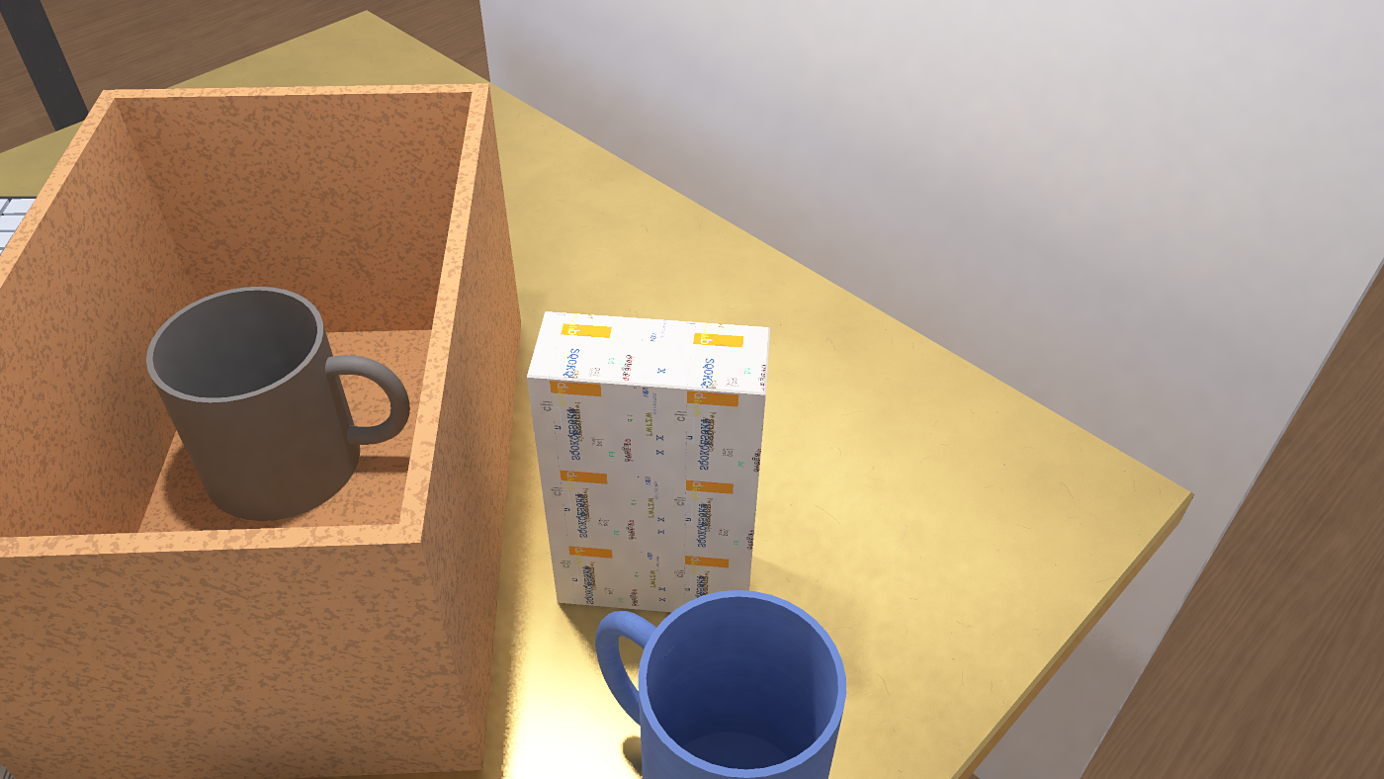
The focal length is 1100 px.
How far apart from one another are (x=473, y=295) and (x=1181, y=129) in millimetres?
428

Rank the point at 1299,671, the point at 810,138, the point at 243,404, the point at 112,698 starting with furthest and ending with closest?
the point at 1299,671, the point at 810,138, the point at 243,404, the point at 112,698

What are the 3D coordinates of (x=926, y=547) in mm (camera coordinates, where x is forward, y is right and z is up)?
(582, 125, -84)

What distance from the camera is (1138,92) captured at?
653 mm

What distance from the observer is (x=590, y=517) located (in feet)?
1.64

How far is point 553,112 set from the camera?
43.55 inches

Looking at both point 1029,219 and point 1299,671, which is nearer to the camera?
point 1029,219

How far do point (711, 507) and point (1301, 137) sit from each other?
39.3 cm

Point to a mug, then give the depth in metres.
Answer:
[275, 425], 0.541 metres

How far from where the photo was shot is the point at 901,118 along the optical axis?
791 millimetres

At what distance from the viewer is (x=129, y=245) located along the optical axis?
1.896 ft

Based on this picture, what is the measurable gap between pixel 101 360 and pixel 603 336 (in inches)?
10.71

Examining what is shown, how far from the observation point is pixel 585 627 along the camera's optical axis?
545 mm

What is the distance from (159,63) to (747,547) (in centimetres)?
217.5

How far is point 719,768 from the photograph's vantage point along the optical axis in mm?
375

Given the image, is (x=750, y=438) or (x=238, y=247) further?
(x=238, y=247)

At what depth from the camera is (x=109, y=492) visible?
549mm

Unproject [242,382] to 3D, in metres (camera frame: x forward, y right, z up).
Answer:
(0.615, -0.252, 0.004)
